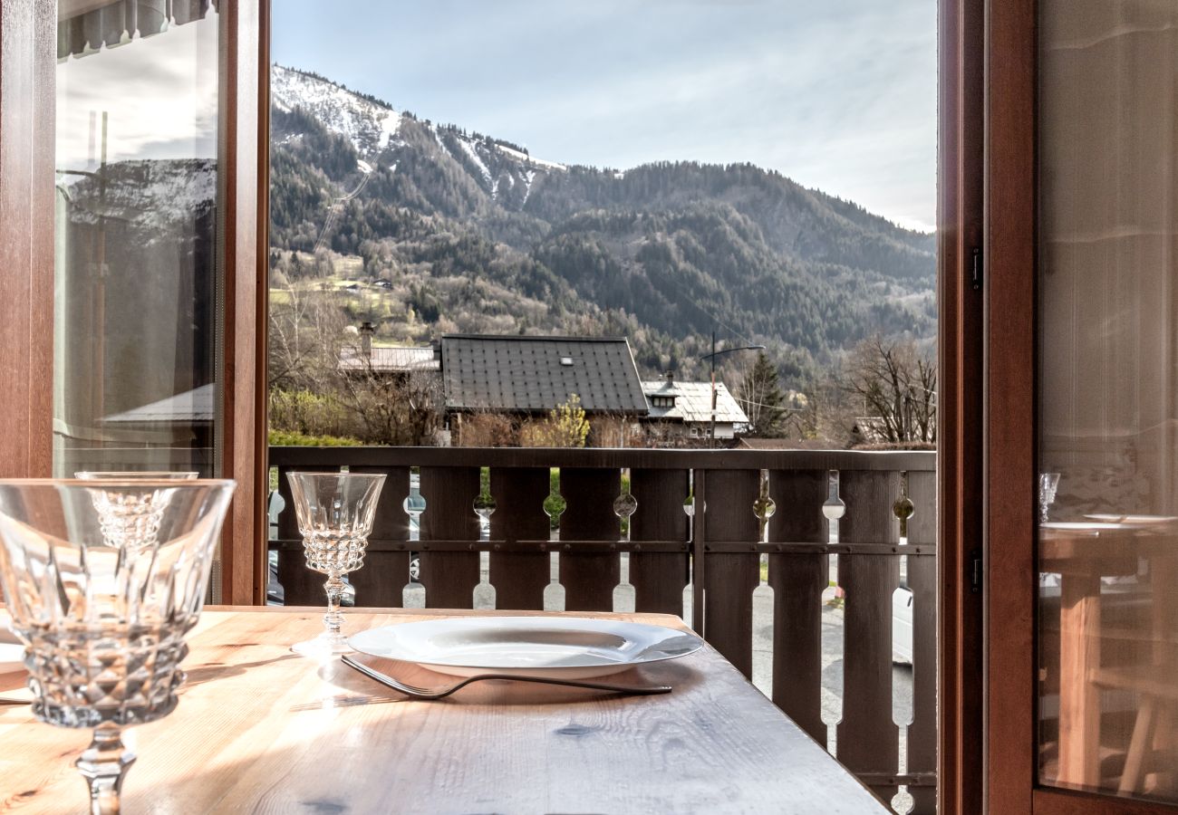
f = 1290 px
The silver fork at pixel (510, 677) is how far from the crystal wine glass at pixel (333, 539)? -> around 22 centimetres
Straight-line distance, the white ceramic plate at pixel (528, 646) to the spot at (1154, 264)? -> around 88 centimetres
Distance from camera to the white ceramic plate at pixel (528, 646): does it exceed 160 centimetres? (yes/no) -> no
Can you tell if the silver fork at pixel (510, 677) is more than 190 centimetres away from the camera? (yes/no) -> no
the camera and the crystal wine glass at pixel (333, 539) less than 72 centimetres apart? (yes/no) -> no
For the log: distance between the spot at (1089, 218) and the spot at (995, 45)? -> around 23 centimetres
